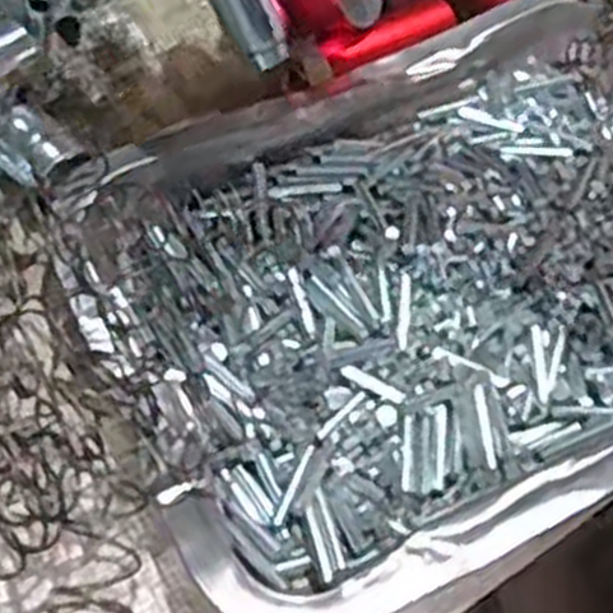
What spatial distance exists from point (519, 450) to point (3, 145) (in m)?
0.21

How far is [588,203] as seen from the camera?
374 mm

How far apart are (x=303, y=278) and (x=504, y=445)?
90mm

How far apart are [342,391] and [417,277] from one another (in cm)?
5.1

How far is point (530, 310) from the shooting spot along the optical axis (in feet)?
1.16

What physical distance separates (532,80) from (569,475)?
0.18 metres

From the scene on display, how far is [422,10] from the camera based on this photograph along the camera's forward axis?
1.326 ft

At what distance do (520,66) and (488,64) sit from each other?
14 millimetres

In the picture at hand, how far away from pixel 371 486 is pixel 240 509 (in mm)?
42

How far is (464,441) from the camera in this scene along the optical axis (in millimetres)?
333

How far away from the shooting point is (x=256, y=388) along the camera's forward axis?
0.34 metres

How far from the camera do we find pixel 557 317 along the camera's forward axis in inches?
13.88

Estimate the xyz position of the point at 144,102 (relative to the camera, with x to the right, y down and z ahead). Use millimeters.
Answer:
(-68, -85, 414)

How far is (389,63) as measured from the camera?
1.288 feet

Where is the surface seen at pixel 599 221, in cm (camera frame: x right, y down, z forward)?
(10.9, -3.2, 37.0)

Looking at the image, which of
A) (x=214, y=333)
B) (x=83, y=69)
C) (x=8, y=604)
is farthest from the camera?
(x=83, y=69)

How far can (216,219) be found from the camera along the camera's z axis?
14.72 inches

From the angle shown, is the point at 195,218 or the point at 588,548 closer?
the point at 195,218

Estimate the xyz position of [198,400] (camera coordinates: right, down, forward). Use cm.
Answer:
(-3.5, 3.0, 33.2)

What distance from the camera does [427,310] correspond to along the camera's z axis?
1.166 ft

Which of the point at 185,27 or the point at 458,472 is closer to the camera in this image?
the point at 458,472

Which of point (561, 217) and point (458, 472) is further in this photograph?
point (561, 217)

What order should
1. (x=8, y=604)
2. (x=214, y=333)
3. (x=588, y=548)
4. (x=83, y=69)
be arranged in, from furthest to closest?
(x=588, y=548) → (x=83, y=69) → (x=214, y=333) → (x=8, y=604)
